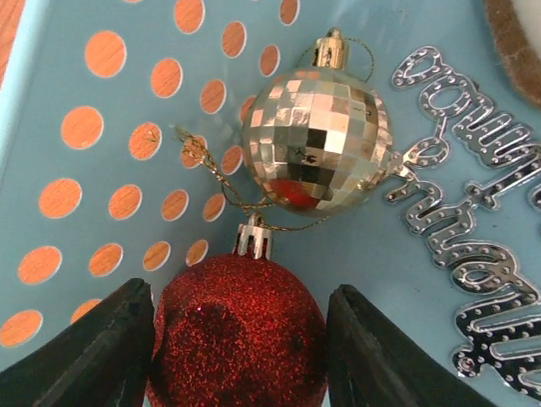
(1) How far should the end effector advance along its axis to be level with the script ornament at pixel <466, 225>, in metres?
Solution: 0.008 metres
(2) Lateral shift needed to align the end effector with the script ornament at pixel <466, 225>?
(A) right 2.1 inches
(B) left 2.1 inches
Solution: A
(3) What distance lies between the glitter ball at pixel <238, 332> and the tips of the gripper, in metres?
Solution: 0.013 metres
